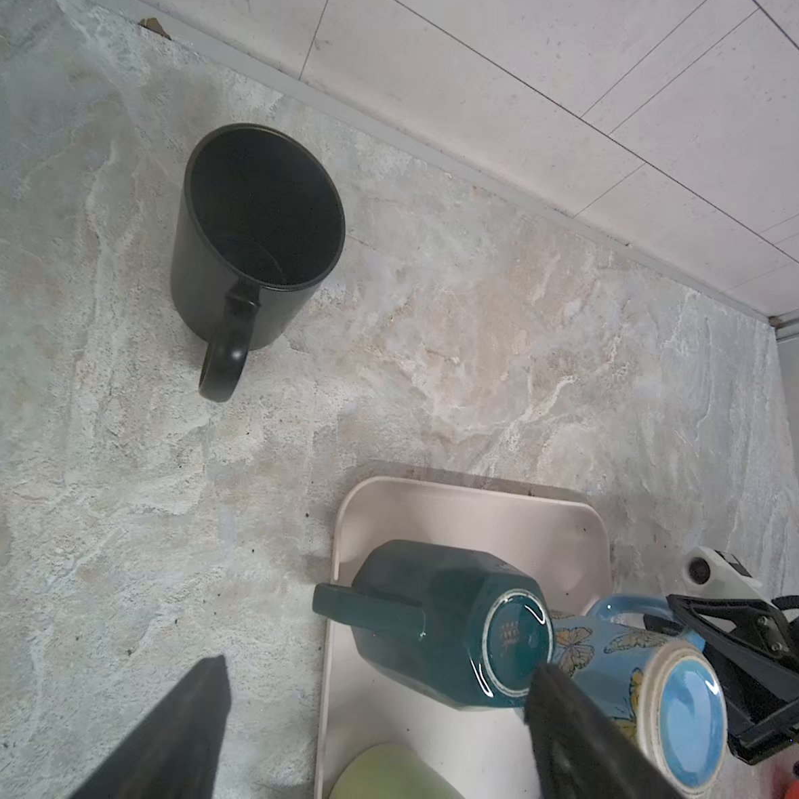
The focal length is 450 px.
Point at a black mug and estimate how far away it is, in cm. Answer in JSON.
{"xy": [231, 295], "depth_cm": 22.6}
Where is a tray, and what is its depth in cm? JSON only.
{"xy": [547, 535], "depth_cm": 39.9}
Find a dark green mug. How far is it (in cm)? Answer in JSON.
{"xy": [448, 617], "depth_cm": 22.6}
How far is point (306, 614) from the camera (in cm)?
29.4
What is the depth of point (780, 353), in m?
0.73
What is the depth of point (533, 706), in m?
0.09
